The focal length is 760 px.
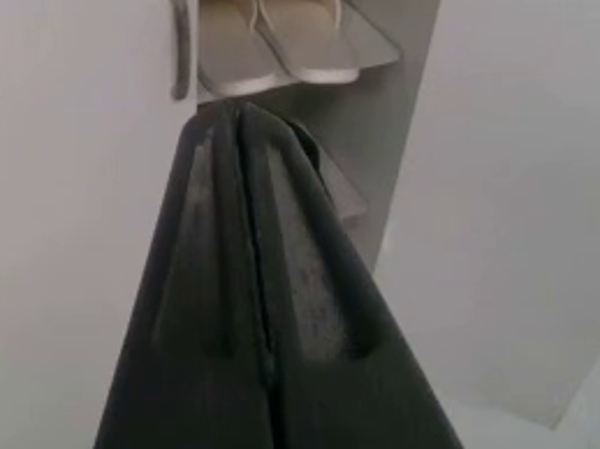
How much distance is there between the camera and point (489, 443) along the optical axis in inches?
43.82

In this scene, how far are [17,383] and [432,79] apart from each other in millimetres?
471

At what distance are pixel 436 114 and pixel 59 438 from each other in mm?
509

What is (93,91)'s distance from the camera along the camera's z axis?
1.747 feet

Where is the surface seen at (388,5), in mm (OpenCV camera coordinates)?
(78, -202, 726)

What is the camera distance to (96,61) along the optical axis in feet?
1.693

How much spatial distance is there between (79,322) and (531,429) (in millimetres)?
689

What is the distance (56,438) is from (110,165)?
37.5 centimetres

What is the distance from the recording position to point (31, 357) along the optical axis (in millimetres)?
706

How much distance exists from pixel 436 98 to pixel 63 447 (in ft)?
1.740

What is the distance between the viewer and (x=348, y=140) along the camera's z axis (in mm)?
866

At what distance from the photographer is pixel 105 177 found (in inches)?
23.35

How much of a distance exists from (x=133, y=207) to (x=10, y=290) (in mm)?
126

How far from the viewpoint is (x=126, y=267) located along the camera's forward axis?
67.6cm

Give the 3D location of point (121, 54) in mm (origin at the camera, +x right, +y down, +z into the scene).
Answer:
(-124, -118, 521)

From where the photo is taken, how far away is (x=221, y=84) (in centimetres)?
66.0

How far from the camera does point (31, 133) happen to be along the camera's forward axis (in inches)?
20.94

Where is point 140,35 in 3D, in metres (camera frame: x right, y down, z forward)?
(-0.110, -0.130, 0.518)
